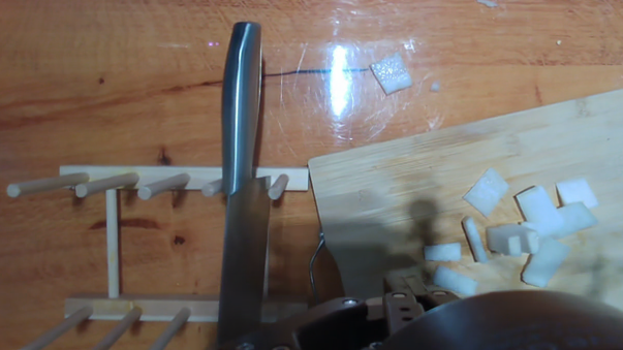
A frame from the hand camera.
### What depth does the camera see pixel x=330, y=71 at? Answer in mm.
414 millimetres.

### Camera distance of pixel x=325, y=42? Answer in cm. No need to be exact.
41 centimetres.

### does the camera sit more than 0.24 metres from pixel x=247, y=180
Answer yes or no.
Yes.

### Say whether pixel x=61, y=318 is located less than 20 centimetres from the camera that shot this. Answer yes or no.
No.

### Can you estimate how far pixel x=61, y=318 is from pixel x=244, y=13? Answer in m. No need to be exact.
0.32 metres.

